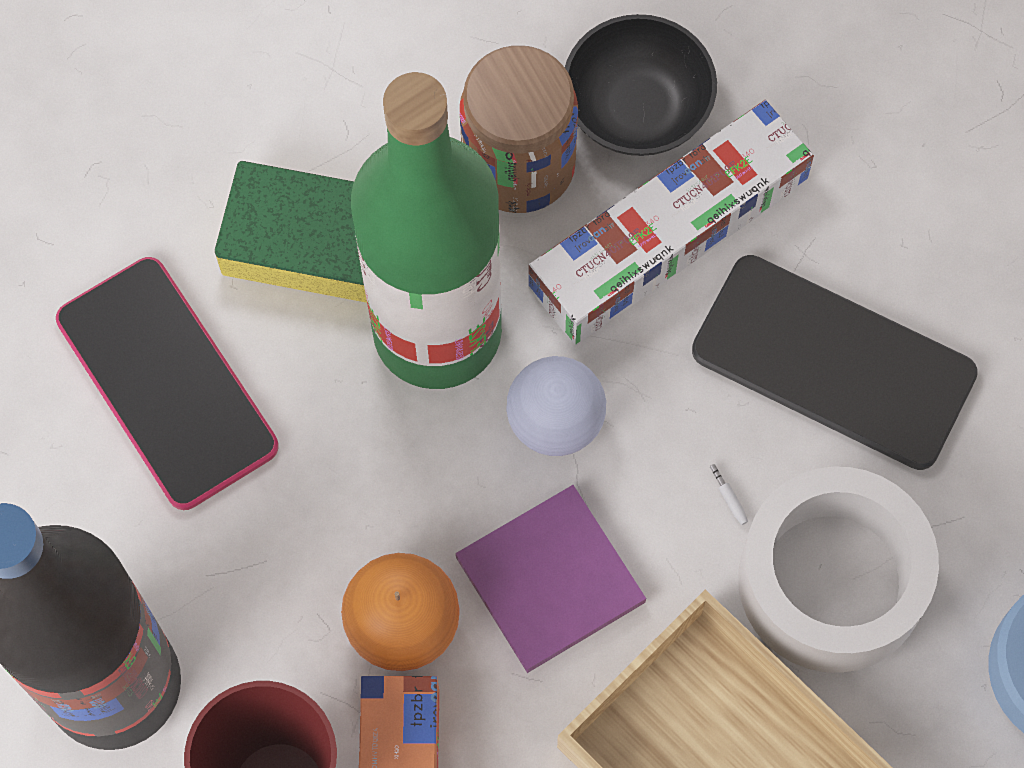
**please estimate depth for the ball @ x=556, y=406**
4.4 feet, roughly.

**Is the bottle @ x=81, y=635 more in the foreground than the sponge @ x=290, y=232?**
Yes

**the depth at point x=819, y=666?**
Approximately 4.4 feet.

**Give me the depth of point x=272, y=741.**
4.3 feet, roughly.

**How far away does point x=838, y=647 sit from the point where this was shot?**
4.2 feet from the camera.

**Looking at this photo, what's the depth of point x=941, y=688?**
It's 4.4 feet away.

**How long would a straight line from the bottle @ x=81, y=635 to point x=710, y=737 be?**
Around 1.2 feet.

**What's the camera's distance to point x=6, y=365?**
The camera is 4.6 feet from point x=6, y=365.

